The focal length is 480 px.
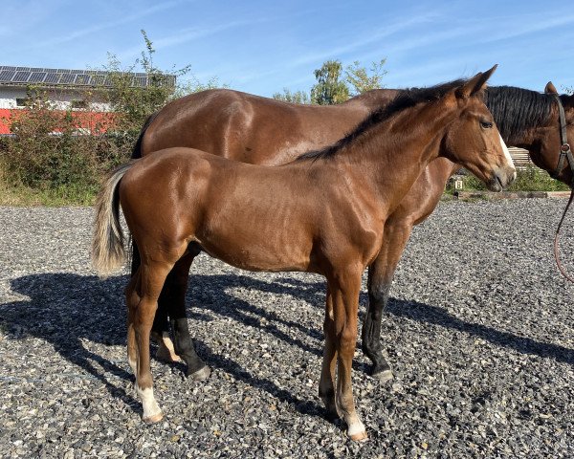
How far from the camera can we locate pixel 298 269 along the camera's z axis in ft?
9.93

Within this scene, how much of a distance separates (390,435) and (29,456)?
212 cm

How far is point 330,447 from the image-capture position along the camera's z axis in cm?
284

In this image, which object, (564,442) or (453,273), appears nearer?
(564,442)

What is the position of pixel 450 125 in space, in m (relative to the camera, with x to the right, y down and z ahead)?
(0.99, -0.63, 2.89)

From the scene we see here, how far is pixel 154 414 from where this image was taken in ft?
10.2

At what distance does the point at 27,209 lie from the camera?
1273 centimetres

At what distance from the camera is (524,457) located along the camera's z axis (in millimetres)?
2752

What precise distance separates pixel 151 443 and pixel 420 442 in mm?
1621

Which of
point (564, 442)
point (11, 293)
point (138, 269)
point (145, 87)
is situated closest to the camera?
point (564, 442)

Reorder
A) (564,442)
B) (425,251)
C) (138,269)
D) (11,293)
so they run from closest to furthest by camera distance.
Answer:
(564,442) → (138,269) → (11,293) → (425,251)

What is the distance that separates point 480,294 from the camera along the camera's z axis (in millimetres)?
6035

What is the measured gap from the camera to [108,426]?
302 cm

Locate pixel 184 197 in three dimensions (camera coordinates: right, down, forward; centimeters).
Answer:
(-64, -20, 298)

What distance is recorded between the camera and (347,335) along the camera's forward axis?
2906mm

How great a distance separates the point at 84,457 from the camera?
270cm

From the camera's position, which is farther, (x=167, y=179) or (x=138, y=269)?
(x=138, y=269)

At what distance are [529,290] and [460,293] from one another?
2.98 ft

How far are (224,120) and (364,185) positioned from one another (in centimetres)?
169

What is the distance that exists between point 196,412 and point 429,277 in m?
4.59

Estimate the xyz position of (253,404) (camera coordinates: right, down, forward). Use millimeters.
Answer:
(-238, 1224, 3340)

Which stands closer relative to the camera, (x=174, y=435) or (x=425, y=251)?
(x=174, y=435)

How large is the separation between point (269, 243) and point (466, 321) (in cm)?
305
